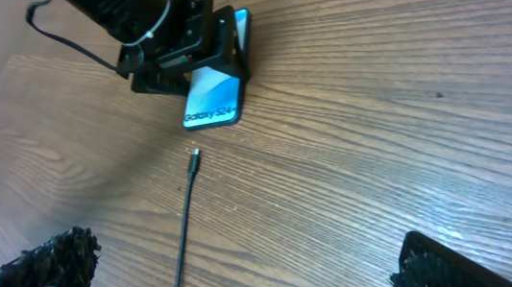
Relative to the gripper, the phone seen at (213,104) is on the left.
